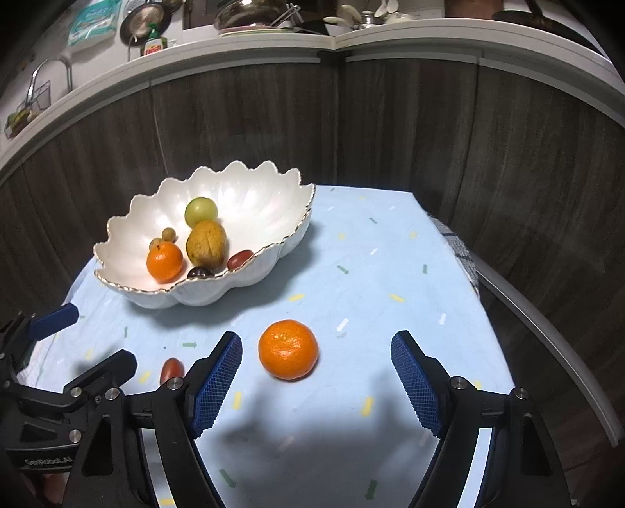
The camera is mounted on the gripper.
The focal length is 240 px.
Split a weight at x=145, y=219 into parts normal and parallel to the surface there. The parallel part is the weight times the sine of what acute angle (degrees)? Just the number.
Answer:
60
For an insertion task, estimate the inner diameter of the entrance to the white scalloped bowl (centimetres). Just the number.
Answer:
27.1
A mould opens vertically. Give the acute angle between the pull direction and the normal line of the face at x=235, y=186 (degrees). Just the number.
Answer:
49
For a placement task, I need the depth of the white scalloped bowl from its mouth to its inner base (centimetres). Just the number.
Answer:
6.3
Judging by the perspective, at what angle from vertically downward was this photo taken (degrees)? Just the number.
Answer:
51
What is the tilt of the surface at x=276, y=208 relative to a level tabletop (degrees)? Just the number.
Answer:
43
